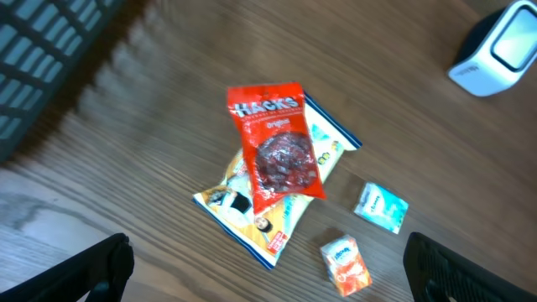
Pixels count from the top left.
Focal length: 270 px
Query: In the picture, does the larger pale packet at (252, 214) sit to the left or to the right of the jaws of the gripper?
Result: left
Query: Up or down: where is the red packet at (273, 143) in the image relative to the larger pale packet at (252, 214)?
Result: up
Query: do the fingertips undershoot the larger pale packet at (252, 214) when the gripper goes 300 millimetres forward? Answer yes or no.
Result: no
